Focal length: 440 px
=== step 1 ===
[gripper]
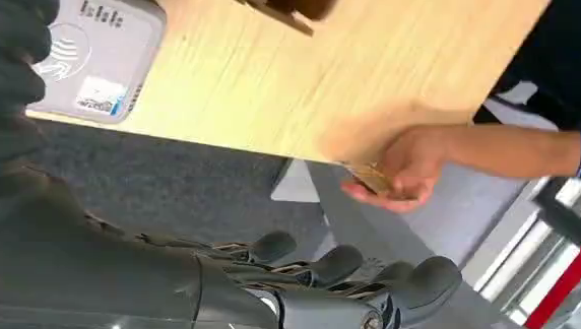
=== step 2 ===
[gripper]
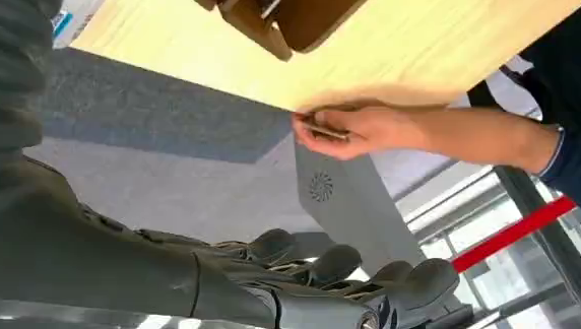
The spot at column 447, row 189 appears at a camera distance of 135 inches.
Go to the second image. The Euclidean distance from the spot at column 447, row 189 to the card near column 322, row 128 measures 126 inches.
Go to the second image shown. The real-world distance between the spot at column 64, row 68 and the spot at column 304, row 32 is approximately 53 inches.
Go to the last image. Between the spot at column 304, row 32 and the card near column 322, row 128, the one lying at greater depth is the card near column 322, row 128.
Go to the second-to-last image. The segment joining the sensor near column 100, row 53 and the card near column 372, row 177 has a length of 14 inches.
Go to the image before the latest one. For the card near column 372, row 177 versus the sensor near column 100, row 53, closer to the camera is the sensor.
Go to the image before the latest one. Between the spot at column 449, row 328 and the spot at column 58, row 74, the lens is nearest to the spot at column 58, row 74.
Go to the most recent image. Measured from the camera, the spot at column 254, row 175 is 92 inches away.
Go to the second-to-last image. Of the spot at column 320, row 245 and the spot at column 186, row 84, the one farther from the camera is the spot at column 320, row 245.
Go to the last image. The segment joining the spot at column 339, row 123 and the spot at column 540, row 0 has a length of 10 inches.
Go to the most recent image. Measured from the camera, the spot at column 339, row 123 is 19 inches away.
